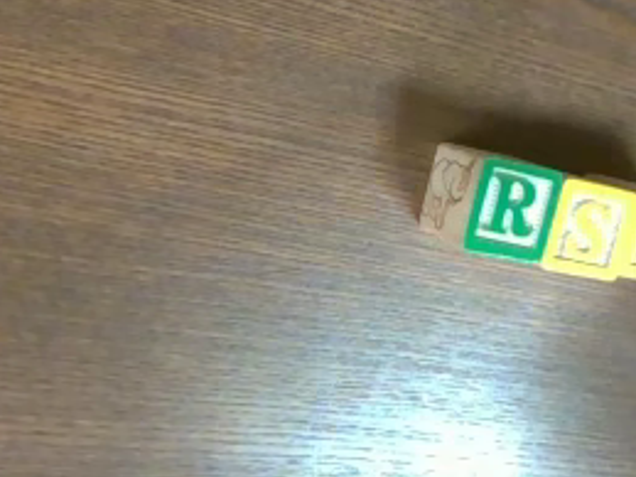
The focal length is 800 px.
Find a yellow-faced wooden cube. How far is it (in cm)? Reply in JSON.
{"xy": [588, 237], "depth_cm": 25.9}
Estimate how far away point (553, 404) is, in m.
0.303
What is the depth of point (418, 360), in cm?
28.3
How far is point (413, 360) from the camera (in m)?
0.283
